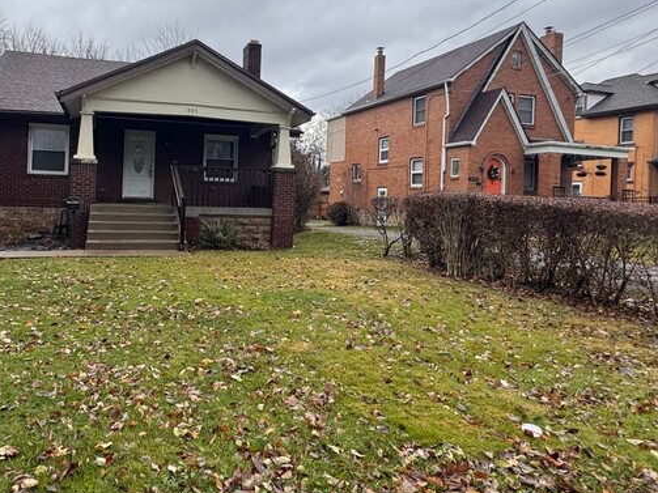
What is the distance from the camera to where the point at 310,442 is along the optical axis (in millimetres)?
3722

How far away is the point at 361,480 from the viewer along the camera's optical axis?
337cm

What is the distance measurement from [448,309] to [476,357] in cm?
200

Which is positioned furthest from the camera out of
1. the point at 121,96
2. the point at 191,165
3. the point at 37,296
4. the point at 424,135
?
the point at 424,135

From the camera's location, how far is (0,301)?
6561 mm

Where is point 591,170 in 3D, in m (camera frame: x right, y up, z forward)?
(12.04, 3.78, 27.40)

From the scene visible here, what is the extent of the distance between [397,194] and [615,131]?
1456 centimetres

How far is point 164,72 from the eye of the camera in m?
12.4

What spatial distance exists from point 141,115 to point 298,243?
5610 mm

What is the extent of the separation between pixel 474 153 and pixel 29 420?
21.8m

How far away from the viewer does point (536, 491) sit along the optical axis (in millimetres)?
3471

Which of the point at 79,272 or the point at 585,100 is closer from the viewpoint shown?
the point at 79,272

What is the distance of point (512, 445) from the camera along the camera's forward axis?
13.0ft

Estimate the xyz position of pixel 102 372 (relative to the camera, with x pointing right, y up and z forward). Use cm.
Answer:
(-201, -109, 455)

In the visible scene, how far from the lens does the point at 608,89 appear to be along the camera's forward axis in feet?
113

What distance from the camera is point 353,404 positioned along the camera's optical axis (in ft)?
14.2

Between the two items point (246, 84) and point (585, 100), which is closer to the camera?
point (246, 84)

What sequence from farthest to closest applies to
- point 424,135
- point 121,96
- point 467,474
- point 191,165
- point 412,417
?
point 424,135 > point 191,165 > point 121,96 > point 412,417 > point 467,474

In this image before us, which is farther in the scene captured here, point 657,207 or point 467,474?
point 657,207

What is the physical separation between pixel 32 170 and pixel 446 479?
13.7 metres

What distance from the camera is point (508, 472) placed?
3.62m

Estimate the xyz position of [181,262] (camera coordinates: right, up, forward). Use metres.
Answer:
(-3.04, -0.29, 10.53)

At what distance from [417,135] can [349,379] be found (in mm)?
21601
